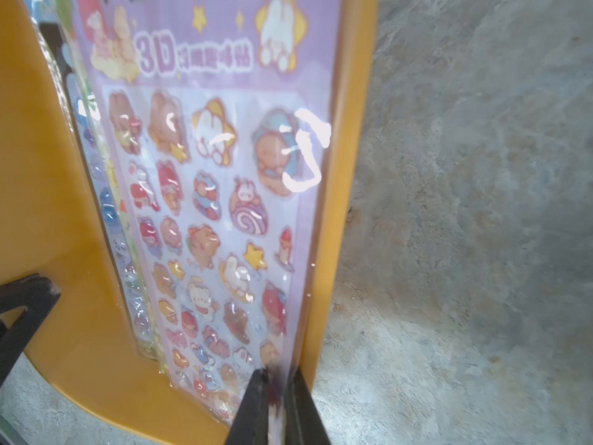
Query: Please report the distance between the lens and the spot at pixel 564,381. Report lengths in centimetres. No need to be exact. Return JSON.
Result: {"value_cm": 15}
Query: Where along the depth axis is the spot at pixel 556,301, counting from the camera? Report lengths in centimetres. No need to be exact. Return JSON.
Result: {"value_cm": 15}
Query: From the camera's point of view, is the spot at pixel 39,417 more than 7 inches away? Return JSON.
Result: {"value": true}
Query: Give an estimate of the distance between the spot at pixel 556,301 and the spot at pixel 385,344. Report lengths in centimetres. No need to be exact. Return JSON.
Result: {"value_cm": 10}
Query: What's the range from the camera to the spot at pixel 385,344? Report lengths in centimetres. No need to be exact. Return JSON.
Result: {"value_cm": 17}
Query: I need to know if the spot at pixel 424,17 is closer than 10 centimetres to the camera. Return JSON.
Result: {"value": false}
